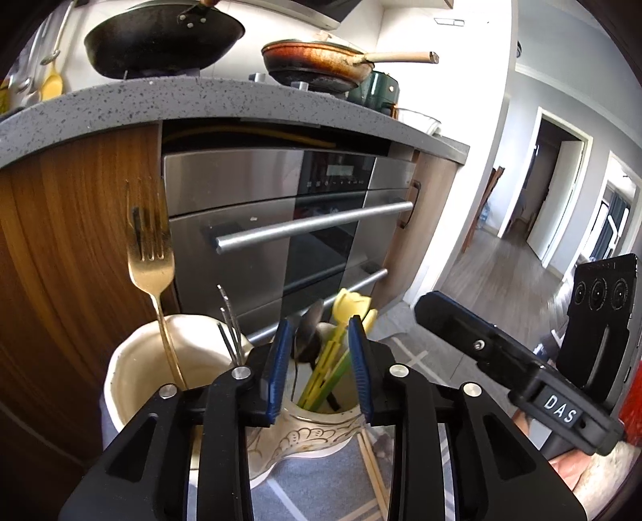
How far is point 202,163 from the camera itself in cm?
24.3

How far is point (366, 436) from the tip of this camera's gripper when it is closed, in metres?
0.174

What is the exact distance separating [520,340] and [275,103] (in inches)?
67.08

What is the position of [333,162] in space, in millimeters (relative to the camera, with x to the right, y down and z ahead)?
(21, -172, 393)

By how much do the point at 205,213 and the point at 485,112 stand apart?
104.5 cm

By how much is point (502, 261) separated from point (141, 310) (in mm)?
2809

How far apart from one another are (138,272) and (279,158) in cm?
26.4

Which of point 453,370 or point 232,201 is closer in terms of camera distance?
point 232,201

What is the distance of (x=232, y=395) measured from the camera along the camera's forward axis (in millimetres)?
67

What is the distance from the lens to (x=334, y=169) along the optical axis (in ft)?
1.323

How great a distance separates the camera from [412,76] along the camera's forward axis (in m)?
0.825

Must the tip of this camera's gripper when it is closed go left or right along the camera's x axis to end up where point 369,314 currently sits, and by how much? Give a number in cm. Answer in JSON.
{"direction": "right", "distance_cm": 3.5}

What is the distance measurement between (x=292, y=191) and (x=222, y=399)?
1.111ft

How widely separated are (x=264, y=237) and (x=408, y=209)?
1.325ft

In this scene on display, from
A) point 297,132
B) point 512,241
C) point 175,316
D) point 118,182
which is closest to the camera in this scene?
point 175,316

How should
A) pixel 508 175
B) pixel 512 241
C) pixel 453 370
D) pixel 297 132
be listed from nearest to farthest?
1. pixel 297 132
2. pixel 453 370
3. pixel 508 175
4. pixel 512 241

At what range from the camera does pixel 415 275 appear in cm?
116.8

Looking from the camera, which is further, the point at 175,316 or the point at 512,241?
the point at 512,241

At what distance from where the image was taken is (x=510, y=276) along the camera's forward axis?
1842 millimetres

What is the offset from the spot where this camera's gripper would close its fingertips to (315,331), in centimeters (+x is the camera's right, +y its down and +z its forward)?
(-0.4, 1.2, 3.7)

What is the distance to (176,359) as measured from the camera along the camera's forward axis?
0.376 feet

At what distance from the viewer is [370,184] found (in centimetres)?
49.7

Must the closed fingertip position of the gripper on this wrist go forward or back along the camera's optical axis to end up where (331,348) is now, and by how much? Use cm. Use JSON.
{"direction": "forward", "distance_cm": 3.6}

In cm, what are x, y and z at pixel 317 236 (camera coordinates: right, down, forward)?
(-0.7, -5.4, 46.7)

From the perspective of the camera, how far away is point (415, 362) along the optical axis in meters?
0.307

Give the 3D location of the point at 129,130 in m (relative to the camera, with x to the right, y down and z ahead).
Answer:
(-0.189, -0.133, 0.160)

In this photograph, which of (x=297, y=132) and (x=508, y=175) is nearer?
(x=297, y=132)
